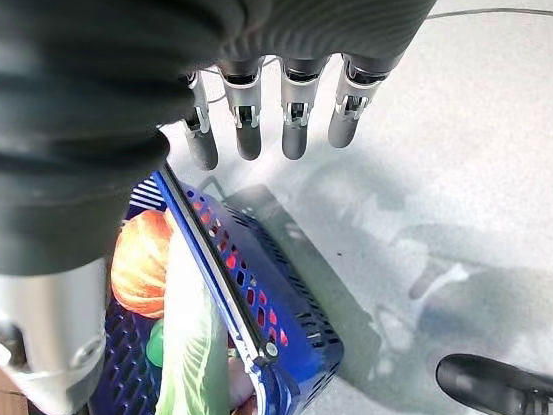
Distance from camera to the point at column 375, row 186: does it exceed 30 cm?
Yes.
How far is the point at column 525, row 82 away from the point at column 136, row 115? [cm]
69.3 cm.
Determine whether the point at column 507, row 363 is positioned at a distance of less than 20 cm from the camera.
No.
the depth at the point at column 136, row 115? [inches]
2.0 in.
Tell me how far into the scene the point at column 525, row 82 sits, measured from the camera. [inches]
21.8 in.
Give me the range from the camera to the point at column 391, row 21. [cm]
7.8 cm.
